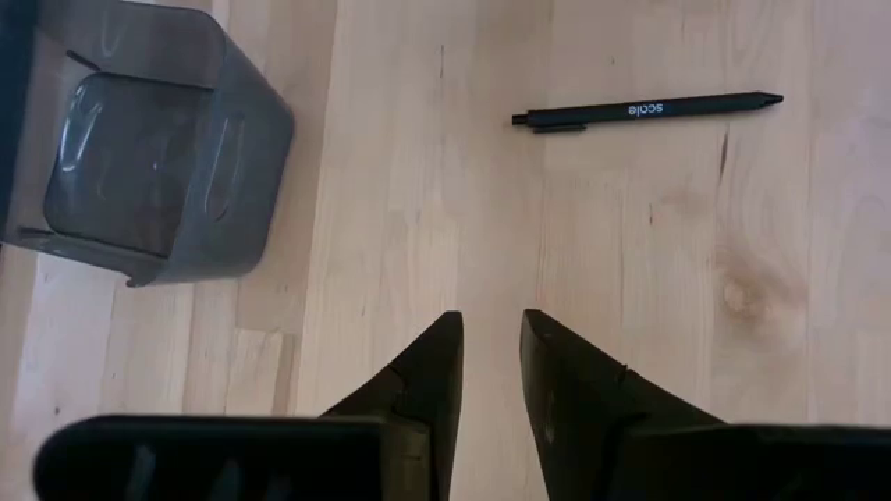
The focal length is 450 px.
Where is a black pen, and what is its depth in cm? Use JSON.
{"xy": [561, 118], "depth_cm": 26.1}
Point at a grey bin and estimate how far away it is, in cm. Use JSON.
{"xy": [146, 123], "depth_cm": 31.5}
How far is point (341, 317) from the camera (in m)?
0.28
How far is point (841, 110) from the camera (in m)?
0.24
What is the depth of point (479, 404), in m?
0.26
